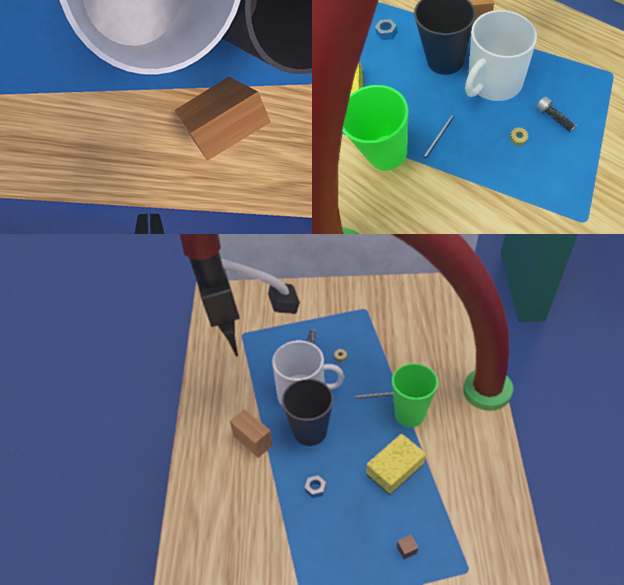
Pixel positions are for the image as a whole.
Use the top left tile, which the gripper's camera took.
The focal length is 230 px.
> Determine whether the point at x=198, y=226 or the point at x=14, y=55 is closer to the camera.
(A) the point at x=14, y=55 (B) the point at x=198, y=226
A
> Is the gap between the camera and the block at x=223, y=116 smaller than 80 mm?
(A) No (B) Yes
A
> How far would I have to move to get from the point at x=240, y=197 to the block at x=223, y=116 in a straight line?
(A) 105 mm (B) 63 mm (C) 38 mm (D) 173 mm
D
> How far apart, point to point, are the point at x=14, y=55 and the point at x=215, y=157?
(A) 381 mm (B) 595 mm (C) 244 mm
C
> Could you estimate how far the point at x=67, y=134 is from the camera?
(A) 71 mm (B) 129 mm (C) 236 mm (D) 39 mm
C
